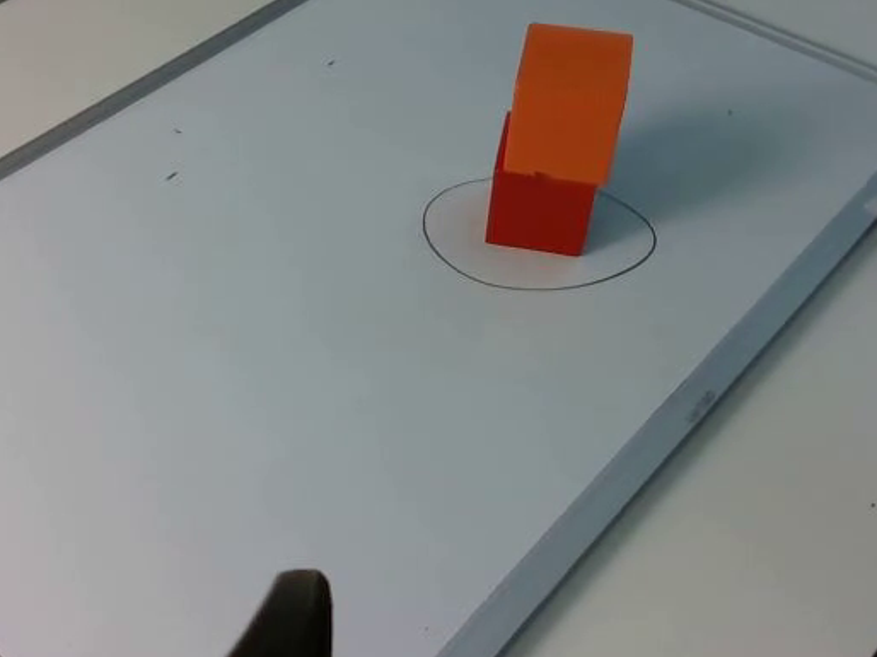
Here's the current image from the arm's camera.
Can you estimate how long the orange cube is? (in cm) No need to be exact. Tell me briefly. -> Taking its longest dimension, the orange cube measures about 11 centimetres.
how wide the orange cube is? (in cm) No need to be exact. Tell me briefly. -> Measured across, the orange cube comes to 5 centimetres.
